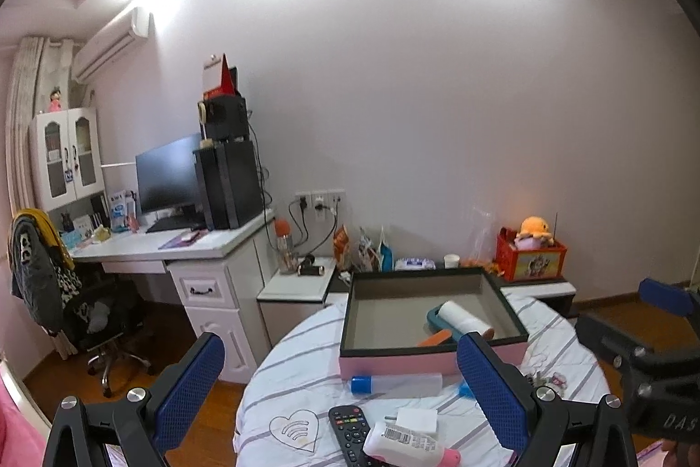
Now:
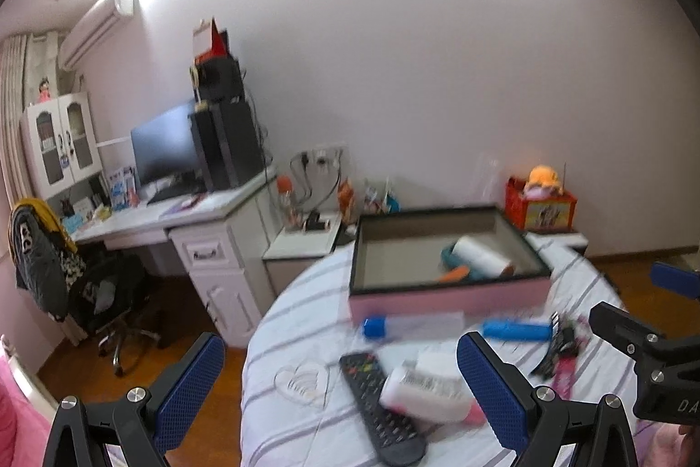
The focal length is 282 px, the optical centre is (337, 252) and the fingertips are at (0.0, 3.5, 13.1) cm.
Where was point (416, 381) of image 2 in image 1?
[395, 435]
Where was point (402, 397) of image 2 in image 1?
[382, 449]
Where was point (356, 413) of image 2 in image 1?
[341, 459]
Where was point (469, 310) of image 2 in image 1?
[449, 371]
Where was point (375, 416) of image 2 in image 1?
[358, 462]
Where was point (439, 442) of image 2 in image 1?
out of view
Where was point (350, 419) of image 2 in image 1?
[336, 463]
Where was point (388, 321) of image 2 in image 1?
[374, 379]
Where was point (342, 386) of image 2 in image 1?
[330, 434]
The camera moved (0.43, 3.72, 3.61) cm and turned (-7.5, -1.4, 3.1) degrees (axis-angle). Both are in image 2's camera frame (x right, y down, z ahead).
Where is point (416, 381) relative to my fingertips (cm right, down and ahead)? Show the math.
Same point in image 1: (395, 435)
Lens distortion: too large to triangulate
Estimated depth ≈ 22.0 cm
Right of the camera ≈ 6.9 cm
Down from the camera ≈ 11.2 cm
Offset = (right, down, depth) − fingertips = (6.9, 11.2, 22.0) − (0.0, 3.5, 13.1) = (6.9, 7.7, 8.9) cm
Between the fingers? no
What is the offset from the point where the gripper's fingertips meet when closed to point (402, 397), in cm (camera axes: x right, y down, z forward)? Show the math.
Same point in image 1: (382, 449)
Lens distortion: too large to triangulate
Estimated depth ≈ 20.8 cm
Right of the camera ≈ 5.4 cm
Down from the camera ≈ 12.0 cm
Offset = (right, down, depth) − fingertips = (5.4, 12.0, 20.8) − (0.0, 3.5, 13.1) = (5.4, 8.5, 7.7) cm
Between the fingers? no
